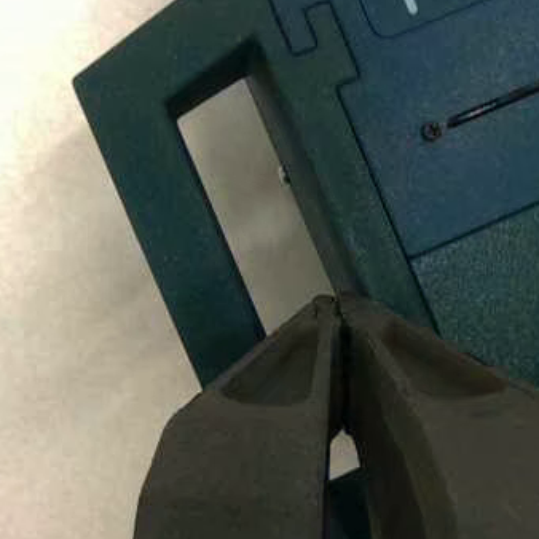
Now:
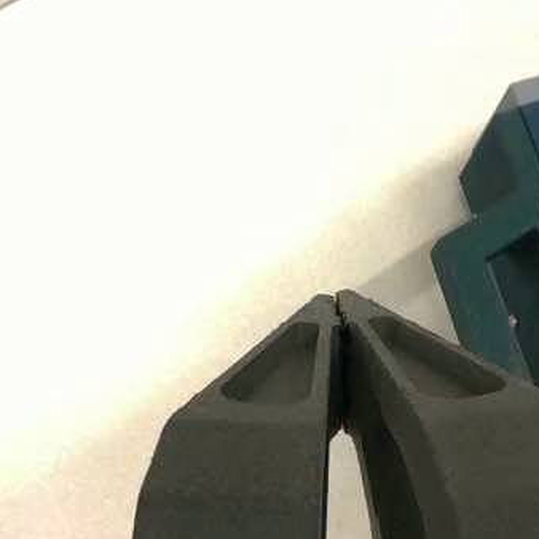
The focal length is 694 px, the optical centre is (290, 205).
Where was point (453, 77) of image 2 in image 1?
out of view
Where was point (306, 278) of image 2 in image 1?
out of view
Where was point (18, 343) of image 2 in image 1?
out of view
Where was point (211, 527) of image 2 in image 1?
on the gripper
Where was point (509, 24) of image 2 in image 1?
out of view
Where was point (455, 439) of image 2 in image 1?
on the gripper
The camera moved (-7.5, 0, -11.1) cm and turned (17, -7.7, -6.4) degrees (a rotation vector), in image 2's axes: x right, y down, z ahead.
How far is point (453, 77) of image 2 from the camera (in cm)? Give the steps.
In image 1: out of view, so can't triangulate
Estimated depth ≈ 35.8 cm
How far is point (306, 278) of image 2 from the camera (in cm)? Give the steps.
In image 1: out of view, so can't triangulate
Estimated depth ≈ 33.3 cm
